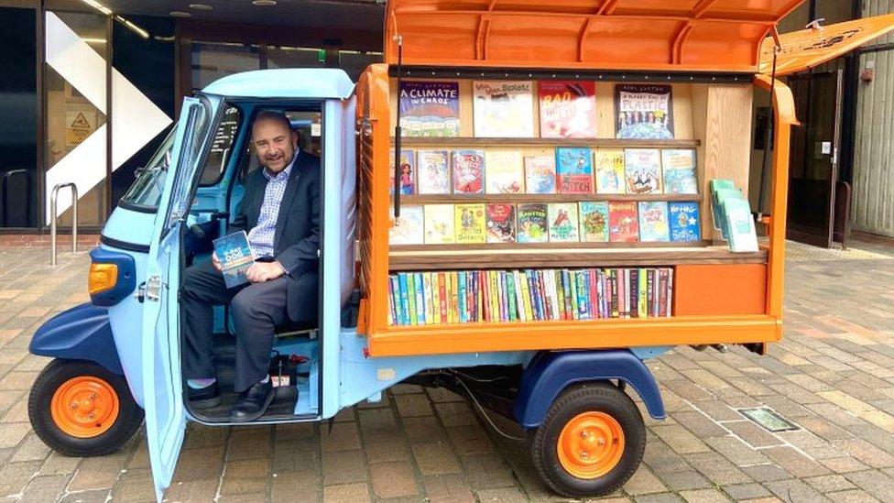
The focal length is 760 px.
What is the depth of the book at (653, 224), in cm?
349.8
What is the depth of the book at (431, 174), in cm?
335.9
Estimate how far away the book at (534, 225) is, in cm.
342.6
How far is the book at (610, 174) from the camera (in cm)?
348.4
